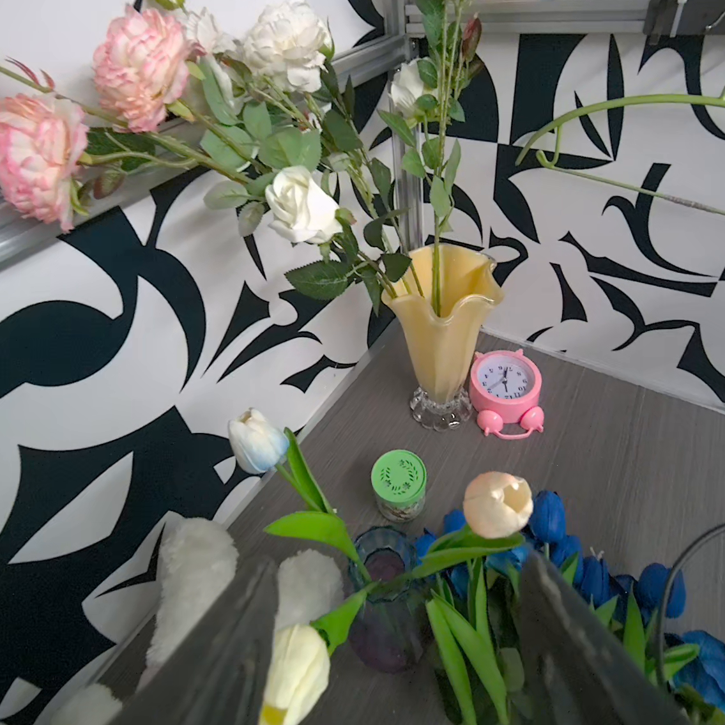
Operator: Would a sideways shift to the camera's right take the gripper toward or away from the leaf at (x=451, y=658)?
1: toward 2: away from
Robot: 1
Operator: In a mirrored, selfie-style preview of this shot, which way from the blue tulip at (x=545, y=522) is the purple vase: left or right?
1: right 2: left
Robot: 1
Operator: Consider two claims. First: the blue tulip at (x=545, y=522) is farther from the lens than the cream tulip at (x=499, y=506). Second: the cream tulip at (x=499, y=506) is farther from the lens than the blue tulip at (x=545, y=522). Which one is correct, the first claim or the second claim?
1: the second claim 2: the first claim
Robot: 2
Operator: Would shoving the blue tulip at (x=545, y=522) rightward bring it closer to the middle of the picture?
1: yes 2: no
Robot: 2
